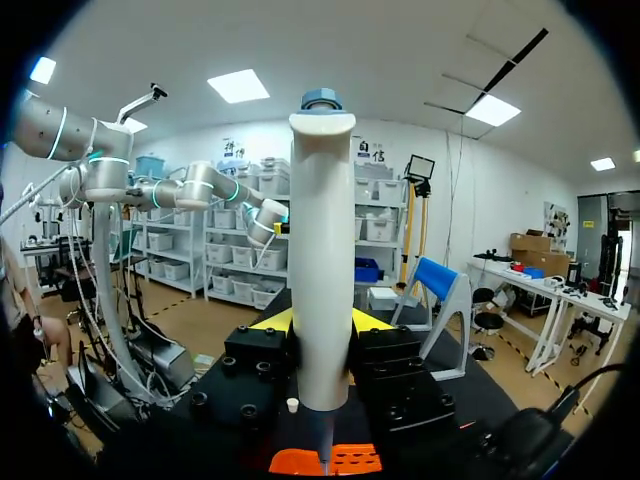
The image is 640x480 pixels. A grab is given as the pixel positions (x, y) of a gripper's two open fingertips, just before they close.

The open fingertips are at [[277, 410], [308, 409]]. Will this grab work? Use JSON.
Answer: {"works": true}

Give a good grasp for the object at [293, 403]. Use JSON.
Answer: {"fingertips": [[282, 407], [303, 408]]}

